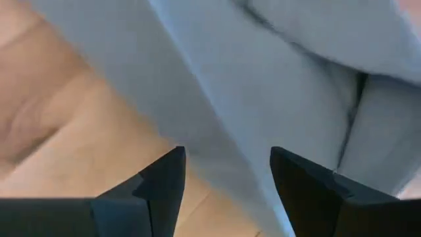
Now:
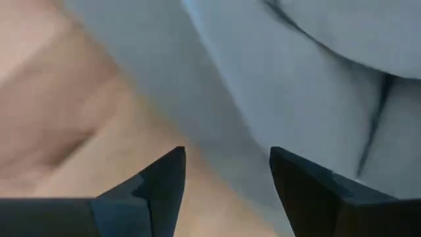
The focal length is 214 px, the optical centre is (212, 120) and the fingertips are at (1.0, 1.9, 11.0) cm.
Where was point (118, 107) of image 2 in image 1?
[87, 102]
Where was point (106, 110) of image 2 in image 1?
[74, 105]
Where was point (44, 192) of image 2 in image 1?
[4, 188]
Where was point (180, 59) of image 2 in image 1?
[153, 58]
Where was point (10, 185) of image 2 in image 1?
out of view
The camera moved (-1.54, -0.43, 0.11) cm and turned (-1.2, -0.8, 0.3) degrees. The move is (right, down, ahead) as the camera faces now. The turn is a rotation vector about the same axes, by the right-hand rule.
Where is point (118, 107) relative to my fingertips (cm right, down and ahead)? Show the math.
Same point in image 1: (87, 102)
Lens distortion: small
Corrected for the turn = (87, 102) rotated by (1.2, 0.8, -0.3) degrees = (91, 98)
Shift in x = 91 - 118 = -27 px
Pixels from centre = 91 - 212 = -121 px
Depth = (focal length * move right - pixels from centre * move ahead) / shift = (214 * (-1.54) - (-121) * 0.11) / (-27) = (-329.56 - (-13.31)) / (-27) = -316.25 / (-27) = 11.7 cm
Right of the camera = (x - centre x) * depth / focal length = (118 - 212) * 11.7 / 214 = -5.1 cm
Down from the camera = (y - centre y) * depth / focal length = (107 - 120) * 11.7 / 214 = -0.7 cm
Offset = (right, down, depth) - fingertips = (-5.1, -0.7, 11.7) - (1.0, 1.9, 11.0) = (-6.1, -2.6, 0.7) cm
Between the fingers? no
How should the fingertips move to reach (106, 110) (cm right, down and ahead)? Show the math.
Same point in image 1: (74, 105)
Lens distortion: small
Corrected for the turn = (74, 105) rotated by (1.2, 0.8, -0.3) degrees = (78, 101)
Shift in x = 78 - 106 = -28 px
Pixels from centre = 78 - 212 = -134 px
Depth = (focal length * move right - pixels from centre * move ahead) / shift = (214 * (-1.54) - (-134) * 0.11) / (-28) = (-329.56 - (-14.74)) / (-28) = -314.82 / (-28) = 11.2 cm
Right of the camera = (x - centre x) * depth / focal length = (106 - 212) * 11.2 / 214 = -5.5 cm
Down from the camera = (y - centre y) * depth / focal length = (110 - 120) * 11.2 / 214 = -0.5 cm
Offset = (right, down, depth) - fingertips = (-5.5, -0.5, 11.2) - (1.0, 1.9, 11.0) = (-6.5, -2.4, 0.2) cm
Between the fingers? no
